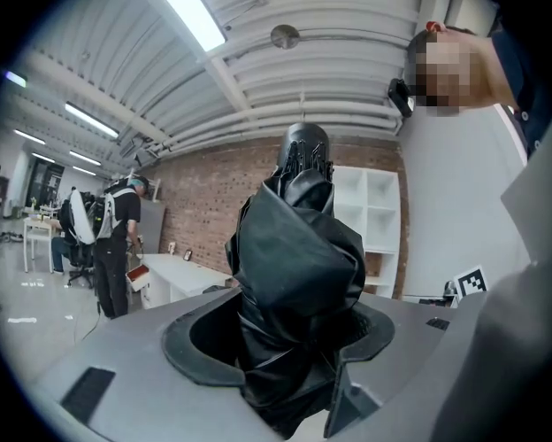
nearer of pixel 209,120 and pixel 279,107: pixel 279,107
pixel 385,269 depth estimate (metres): 0.9
further back: pixel 197,185 or pixel 239,198: pixel 197,185
pixel 172,286 depth (from camera) (metres): 1.0
est. distance pixel 172,286 to pixel 209,120 (metres): 2.3
line length pixel 185,247 to pixel 239,198 (metres): 1.1
pixel 185,247 distance to camera (metres): 1.7
